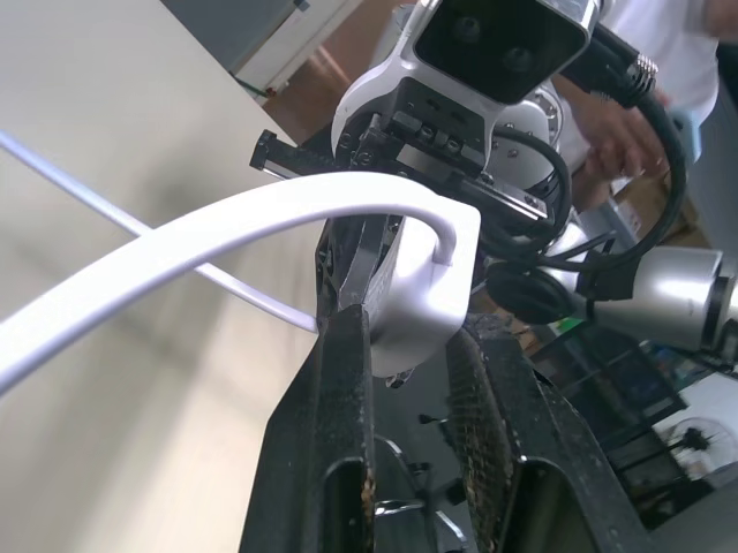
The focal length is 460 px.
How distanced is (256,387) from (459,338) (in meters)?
0.186

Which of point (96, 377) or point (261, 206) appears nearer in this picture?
point (261, 206)

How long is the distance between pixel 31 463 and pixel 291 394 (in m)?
0.123

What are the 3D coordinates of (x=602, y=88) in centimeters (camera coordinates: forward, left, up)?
(14.3, -7.4, 6.1)

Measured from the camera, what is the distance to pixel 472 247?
8.2 cm

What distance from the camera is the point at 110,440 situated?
16.3cm

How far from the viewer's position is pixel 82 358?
17.3 cm

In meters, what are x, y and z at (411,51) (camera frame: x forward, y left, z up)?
(0.144, -0.014, 0.073)

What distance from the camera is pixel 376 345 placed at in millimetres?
91

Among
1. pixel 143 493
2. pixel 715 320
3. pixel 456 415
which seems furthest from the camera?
pixel 715 320

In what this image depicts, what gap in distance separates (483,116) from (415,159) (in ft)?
0.097

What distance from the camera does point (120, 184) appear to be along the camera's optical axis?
0.253m

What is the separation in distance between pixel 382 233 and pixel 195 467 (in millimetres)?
125

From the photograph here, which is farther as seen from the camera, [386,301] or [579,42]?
[579,42]

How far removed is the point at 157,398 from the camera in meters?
0.191

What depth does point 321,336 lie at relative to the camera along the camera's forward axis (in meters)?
0.079

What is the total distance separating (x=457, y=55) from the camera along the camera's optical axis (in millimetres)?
137

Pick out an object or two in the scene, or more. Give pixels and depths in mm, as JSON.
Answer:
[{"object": "switch", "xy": [420, 288], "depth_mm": 80}]
